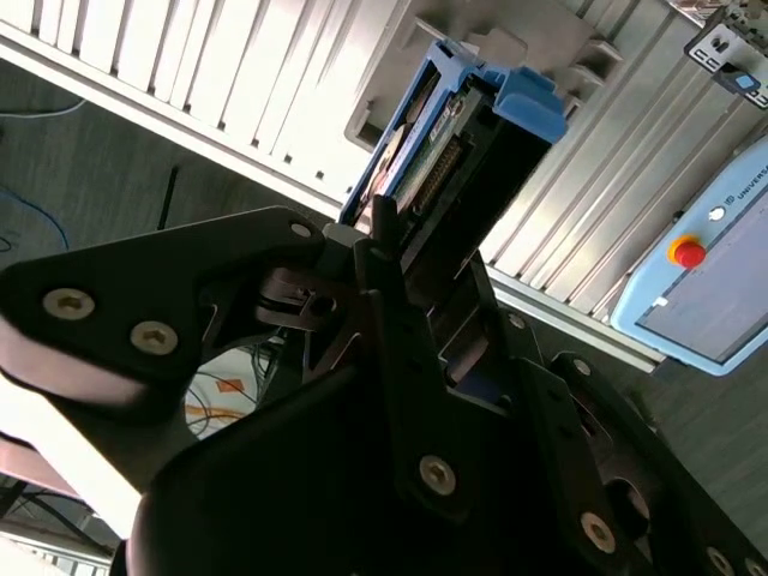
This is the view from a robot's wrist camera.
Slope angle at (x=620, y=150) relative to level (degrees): 0
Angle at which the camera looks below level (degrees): 60
